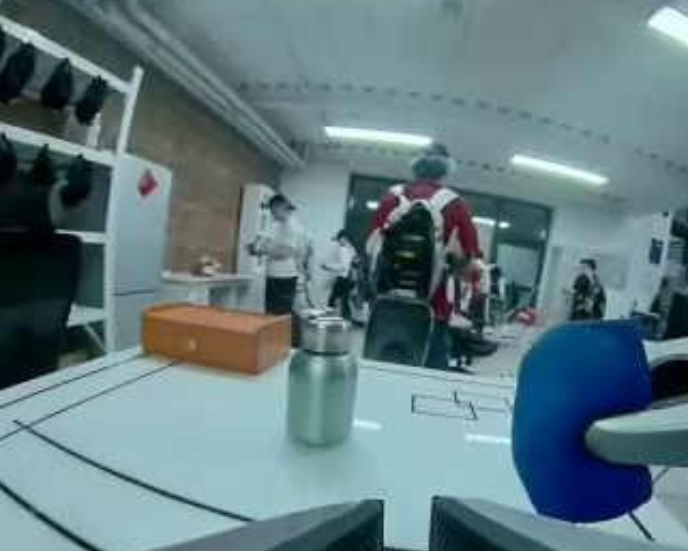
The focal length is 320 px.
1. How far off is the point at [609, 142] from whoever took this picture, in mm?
The point at [609, 142] sits about 2922 mm away.
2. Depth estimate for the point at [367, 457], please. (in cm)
Maybe 31 cm.
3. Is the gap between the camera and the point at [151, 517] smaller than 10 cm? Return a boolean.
false
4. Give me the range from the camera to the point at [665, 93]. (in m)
The camera is 1.82 m from the point at [665, 93].
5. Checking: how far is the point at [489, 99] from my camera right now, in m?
3.06 m.
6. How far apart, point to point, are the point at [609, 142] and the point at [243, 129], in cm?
I'd say 440 cm.
